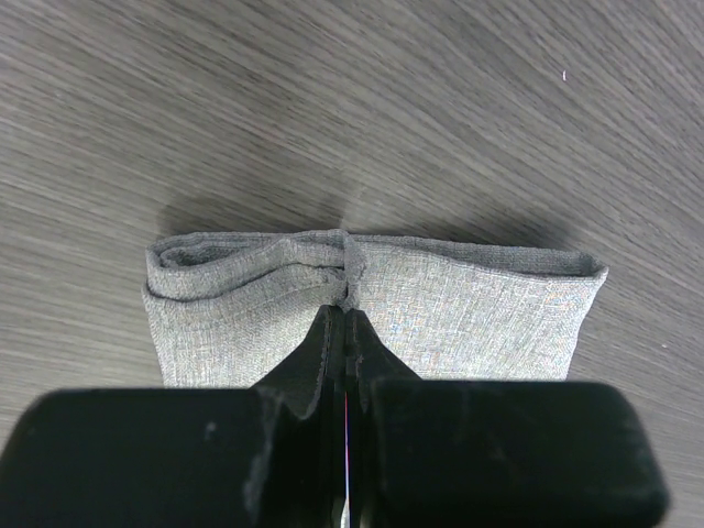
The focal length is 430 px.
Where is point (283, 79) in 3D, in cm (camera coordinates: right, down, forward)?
(-2.0, -5.3, 12.2)

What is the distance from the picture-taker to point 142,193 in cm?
13.2

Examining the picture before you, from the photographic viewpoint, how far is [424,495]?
0.029 metres

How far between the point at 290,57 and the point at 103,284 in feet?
0.319

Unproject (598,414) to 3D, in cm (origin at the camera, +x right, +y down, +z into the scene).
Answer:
(1.9, 1.1, 3.3)

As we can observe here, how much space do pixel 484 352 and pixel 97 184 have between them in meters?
0.159

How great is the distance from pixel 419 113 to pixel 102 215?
0.340 ft

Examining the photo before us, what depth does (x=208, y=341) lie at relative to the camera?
15.1cm

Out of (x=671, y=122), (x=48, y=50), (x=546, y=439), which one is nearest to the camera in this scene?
(x=546, y=439)

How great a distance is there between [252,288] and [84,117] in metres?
0.069

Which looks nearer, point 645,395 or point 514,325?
point 514,325

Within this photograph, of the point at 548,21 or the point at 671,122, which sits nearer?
the point at 548,21

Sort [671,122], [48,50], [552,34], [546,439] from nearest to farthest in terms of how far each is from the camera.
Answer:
[546,439] → [48,50] → [552,34] → [671,122]

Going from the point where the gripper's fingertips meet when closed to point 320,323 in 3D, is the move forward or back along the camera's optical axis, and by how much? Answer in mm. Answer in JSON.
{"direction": "back", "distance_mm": 24}

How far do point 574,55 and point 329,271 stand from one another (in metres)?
0.105

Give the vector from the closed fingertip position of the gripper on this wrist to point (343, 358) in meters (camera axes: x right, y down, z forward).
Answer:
(0.001, 0.003, -0.049)

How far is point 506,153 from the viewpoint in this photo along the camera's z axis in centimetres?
14.9

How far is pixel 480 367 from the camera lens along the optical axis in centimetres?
19.3

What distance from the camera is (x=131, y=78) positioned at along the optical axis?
0.114m

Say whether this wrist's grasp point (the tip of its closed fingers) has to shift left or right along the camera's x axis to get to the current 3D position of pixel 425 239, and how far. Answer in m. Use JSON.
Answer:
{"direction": "right", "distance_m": 0.030}

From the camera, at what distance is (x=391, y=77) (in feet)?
0.418

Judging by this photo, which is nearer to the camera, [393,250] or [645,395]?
[393,250]

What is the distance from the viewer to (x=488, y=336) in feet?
0.596

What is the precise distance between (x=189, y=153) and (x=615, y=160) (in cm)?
15.0

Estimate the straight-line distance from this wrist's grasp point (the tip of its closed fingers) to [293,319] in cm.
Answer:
2.0

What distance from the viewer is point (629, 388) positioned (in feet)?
0.819

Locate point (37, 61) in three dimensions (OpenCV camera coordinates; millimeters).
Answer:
(-80, -52, 108)
